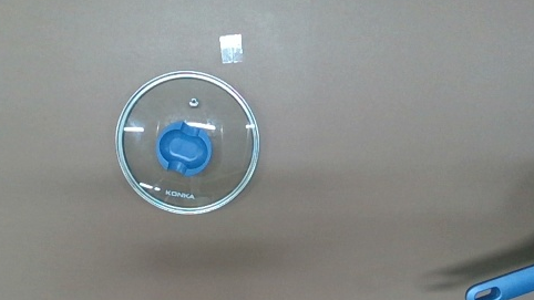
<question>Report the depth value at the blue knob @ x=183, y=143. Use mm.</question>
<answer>472 millimeters</answer>
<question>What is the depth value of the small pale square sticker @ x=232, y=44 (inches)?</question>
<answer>19.1 inches</answer>
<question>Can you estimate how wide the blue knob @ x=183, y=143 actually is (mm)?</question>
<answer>60 millimeters</answer>
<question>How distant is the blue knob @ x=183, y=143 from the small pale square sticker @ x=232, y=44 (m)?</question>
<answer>0.127 meters</answer>
